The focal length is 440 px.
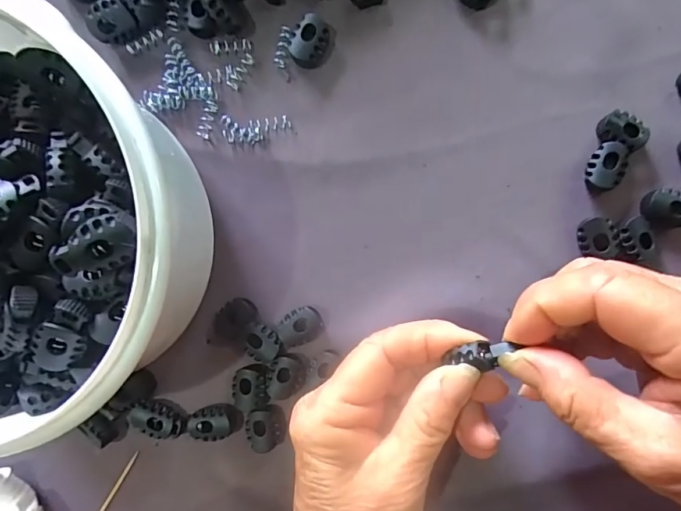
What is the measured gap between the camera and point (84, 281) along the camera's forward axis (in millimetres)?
165

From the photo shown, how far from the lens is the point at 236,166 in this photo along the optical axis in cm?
23.0

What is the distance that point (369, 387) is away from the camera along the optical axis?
0.171m

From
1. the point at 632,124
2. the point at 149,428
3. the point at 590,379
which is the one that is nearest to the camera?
the point at 590,379

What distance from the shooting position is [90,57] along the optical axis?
0.527 ft

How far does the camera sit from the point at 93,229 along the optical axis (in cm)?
15.3

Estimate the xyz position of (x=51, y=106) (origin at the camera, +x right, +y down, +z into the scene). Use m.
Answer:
(-0.111, -0.057, 0.189)

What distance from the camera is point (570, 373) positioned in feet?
0.458

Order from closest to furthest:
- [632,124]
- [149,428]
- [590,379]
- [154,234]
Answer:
1. [590,379]
2. [154,234]
3. [632,124]
4. [149,428]

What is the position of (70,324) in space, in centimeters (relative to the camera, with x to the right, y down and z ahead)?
(-9.5, 2.5, 16.5)

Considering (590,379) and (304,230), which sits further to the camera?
(304,230)

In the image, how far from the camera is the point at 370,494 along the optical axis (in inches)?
6.24

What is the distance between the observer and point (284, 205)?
22.5cm

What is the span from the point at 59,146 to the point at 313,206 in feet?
0.336

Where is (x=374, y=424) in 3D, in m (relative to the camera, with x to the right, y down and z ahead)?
(0.015, 0.071, 0.177)

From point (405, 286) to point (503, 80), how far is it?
11.1 centimetres

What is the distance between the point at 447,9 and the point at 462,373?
0.172 m

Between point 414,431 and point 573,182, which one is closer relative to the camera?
point 414,431

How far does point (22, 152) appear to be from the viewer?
0.171 m

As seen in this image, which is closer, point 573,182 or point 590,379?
point 590,379

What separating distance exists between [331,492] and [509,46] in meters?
0.215

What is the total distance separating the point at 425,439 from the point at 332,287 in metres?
0.091

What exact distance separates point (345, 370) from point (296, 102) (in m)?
0.135
